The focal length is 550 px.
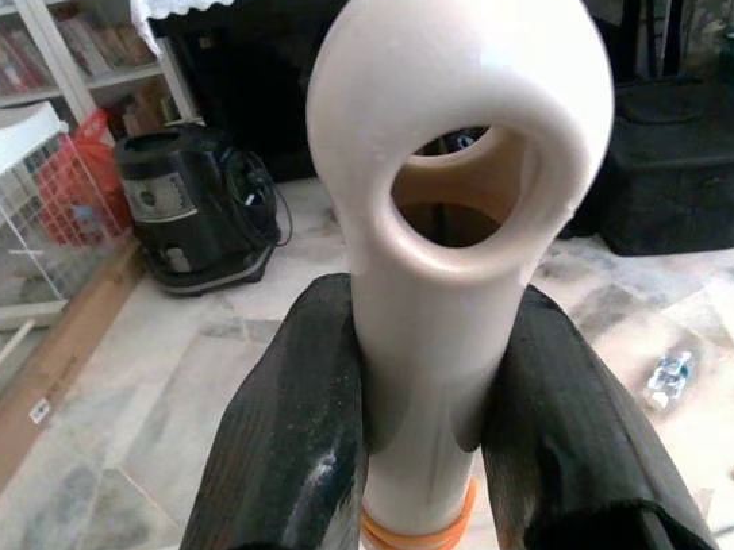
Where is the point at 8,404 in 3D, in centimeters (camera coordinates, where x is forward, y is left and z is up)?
(113.8, 72.5, -26.2)

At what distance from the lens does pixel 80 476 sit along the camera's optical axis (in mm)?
1065

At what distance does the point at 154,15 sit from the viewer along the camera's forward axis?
4.317ft

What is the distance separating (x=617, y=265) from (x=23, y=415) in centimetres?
130.5

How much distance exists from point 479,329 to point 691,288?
1.25 meters

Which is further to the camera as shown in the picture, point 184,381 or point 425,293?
point 184,381

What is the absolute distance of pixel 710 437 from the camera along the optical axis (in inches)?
34.28

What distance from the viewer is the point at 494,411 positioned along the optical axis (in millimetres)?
79

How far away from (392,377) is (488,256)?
2.1cm

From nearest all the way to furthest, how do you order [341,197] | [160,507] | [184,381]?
[341,197] < [160,507] < [184,381]

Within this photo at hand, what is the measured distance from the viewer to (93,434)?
1.14 meters

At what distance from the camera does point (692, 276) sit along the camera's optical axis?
1.16 m

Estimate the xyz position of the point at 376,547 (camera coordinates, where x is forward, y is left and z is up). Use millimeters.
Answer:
(104, -2, -51)

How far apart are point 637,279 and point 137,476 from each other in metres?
1.08

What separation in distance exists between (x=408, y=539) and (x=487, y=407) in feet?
0.12

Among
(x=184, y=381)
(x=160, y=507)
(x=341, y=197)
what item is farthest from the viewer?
(x=184, y=381)

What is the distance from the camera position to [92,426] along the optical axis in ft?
3.81

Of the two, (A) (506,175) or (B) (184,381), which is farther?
(B) (184,381)

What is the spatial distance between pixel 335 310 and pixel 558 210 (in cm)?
3.3

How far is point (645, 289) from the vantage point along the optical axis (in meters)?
1.15

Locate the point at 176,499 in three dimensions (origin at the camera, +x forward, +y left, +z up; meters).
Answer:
(0.983, 0.333, -0.392)

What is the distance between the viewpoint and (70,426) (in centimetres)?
117.5

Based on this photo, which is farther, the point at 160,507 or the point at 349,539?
the point at 160,507
